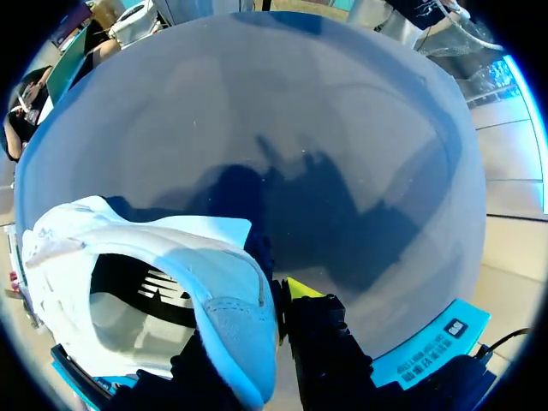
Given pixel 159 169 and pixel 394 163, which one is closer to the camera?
pixel 159 169

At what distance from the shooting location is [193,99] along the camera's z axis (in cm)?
16.2

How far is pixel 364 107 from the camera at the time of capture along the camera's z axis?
7.27 inches

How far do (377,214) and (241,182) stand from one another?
159 millimetres

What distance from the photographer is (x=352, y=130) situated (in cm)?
18.3

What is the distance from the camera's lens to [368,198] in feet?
0.618

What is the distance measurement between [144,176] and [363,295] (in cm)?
29.8

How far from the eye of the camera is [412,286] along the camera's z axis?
20.5 cm

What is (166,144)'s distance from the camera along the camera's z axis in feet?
0.529

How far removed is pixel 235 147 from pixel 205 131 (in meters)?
0.037

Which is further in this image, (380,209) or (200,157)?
(380,209)

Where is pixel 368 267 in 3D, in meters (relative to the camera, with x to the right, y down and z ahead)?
(0.118, 0.071, 0.192)

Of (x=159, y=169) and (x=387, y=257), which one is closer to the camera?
(x=159, y=169)

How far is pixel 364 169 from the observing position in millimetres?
186

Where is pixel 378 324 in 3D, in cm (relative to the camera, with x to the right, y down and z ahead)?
(16.1, 17.7, 20.0)

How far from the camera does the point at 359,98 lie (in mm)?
184

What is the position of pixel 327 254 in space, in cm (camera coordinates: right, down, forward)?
(5.9, 4.9, 18.4)

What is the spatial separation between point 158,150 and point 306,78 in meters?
0.190

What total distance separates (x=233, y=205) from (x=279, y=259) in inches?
2.79

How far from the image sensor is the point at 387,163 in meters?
0.190

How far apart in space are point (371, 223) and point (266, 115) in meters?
0.169
